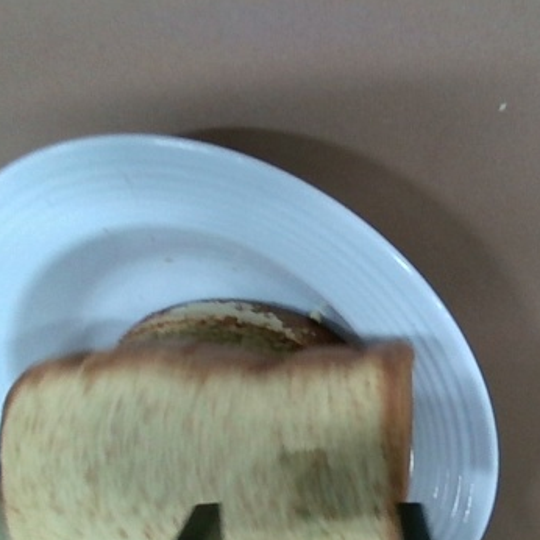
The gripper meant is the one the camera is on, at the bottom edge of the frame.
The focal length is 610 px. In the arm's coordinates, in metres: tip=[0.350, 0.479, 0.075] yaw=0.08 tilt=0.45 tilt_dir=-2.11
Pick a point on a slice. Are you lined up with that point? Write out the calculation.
Slice: pixel (120, 437)
Where the gripper would land: (311, 524)
Gap right in the image ~ -0.058 m
Gap up in the image ~ 0.017 m
Image right, in the arm's axes = (cos(yaw), sin(yaw)) = (cos(0.08), sin(0.08)) = (0.997, 0.080)
Image up, in the arm's axes = (-sin(yaw), cos(yaw)) = (-0.080, 0.997)
Move = gap right * image right + gap up * image up = -0.058 * (0.997, 0.080) + 0.017 * (-0.080, 0.997) = (-0.059, 0.012) m
Target = tip + move = (0.350, 0.479) + (-0.059, 0.012) = (0.291, 0.491) m
Length of the move = sqrt((-0.059)**2 + 0.012**2) = 0.060 m
Lined up (within 0.02 m)? 0.060 >= 0.02, so no
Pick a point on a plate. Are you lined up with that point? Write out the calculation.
Plate: pixel (97, 231)
Where the gripper would land: (311, 524)
Gap right in the image ~ -0.082 m
Gap up in the image ~ 0.063 m
Image right, in the arm's axes = (cos(yaw), sin(yaw)) = (cos(0.08), sin(0.08)) = (0.997, 0.080)
Image up, in the arm's axes = (-sin(yaw), cos(yaw)) = (-0.080, 0.997)
Move = gap right * image right + gap up * image up = -0.082 * (0.997, 0.080) + 0.063 * (-0.080, 0.997) = (-0.087, 0.056) m
Target = tip + move = (0.350, 0.479) + (-0.087, 0.056) = (0.263, 0.535) m
Length of the move = sqrt((-0.087)**2 + 0.056**2) = 0.103 m
Lined up (within 0.02 m)? 0.103 >= 0.02, so no
